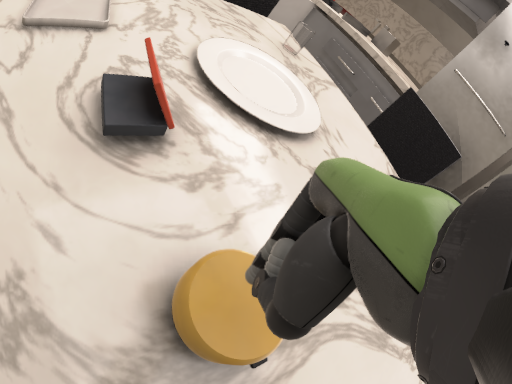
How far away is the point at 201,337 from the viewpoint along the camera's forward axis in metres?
0.174

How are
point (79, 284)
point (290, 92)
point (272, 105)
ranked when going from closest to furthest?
point (79, 284), point (272, 105), point (290, 92)

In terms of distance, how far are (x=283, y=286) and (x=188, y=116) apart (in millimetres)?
336

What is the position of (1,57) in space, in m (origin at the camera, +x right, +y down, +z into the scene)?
(-0.388, -0.205, 0.226)

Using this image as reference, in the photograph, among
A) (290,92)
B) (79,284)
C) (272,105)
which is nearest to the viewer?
(79,284)

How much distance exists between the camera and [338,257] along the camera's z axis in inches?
3.28

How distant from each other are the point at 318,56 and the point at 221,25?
1871 millimetres

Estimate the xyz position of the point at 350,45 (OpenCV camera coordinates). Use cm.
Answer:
(81.5, -126.4, 192.4)

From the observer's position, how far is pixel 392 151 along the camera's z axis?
1.356 metres

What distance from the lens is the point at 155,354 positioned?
19.2 cm

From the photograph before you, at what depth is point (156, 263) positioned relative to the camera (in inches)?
9.47

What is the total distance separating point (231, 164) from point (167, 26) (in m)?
0.400

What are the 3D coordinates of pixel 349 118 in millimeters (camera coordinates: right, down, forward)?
(288, -227, 754)

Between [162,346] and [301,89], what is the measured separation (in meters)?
0.617

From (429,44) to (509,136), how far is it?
1735 mm

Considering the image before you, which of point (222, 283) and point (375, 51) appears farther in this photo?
point (375, 51)

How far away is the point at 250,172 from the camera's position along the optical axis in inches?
15.06

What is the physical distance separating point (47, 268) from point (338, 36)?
2.516m

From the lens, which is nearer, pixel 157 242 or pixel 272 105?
pixel 157 242

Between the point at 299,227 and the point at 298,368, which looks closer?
the point at 299,227

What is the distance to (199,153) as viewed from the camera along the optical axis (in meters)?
0.348

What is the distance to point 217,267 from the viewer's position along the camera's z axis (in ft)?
0.702

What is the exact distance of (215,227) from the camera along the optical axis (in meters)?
0.301
